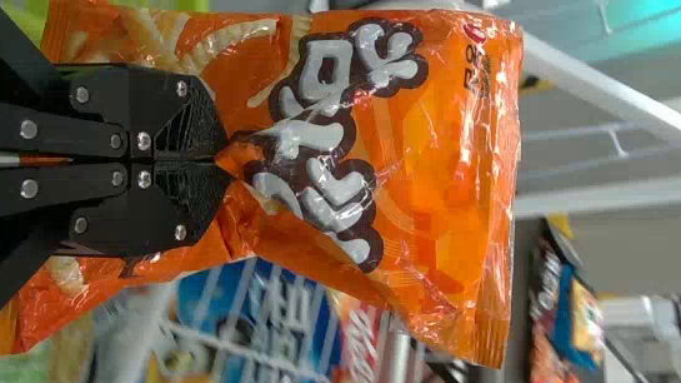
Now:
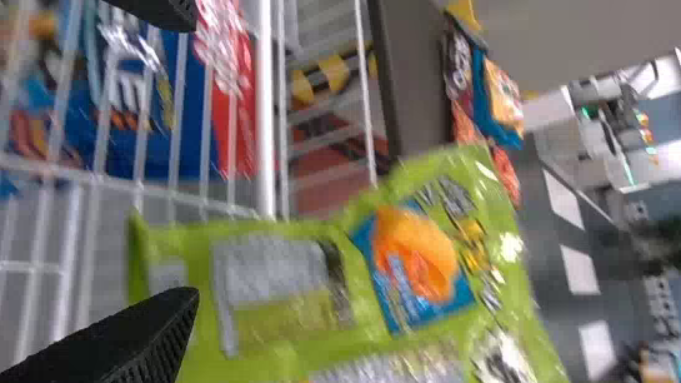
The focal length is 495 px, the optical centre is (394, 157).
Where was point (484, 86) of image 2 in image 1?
[569, 308]
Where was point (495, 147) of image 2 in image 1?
[569, 371]
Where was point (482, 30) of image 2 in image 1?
[574, 236]
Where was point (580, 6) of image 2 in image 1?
[678, 236]
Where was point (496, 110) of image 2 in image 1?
[577, 338]
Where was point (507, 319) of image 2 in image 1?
out of view
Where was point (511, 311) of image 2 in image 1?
out of view
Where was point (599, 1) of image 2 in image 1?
out of view
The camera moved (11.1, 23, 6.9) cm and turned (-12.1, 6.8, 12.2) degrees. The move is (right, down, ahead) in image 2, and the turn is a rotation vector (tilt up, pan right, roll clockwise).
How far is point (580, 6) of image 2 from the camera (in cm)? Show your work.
In image 1: (678, 236)
Lens distortion: small
With the camera's turn undone = (678, 236) rotated by (12.1, -6.8, -12.2) degrees = (604, 78)
Shift in y = 78 − 6 = 72 px
Pixels from centre = 78 − 157 = -79 px
Depth = (focal length × move down − pixels from centre × move ahead) ÷ shift = (495 × 23 − (-79) × 6.9) ÷ 72 = (11385 − (-545.1)) ÷ 72 = 11930.1 ÷ 72 = 165.7 cm
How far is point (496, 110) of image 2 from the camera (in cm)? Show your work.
In image 1: (577, 338)
Lens distortion: small
With the camera's turn undone = (577, 338) rotated by (12.1, -6.8, -12.2) degrees = (527, 190)
Shift in y = 190 − 110 = 80 px
Pixels from centre = 190 − 157 = 33 px
Depth = (focal length × move down − pixels from centre × move ahead) ÷ shift = (495 × 23 − 33 × 6.9) ÷ 80 = (11385 − 227.7) ÷ 80 = 11157.3 ÷ 80 = 139.5 cm
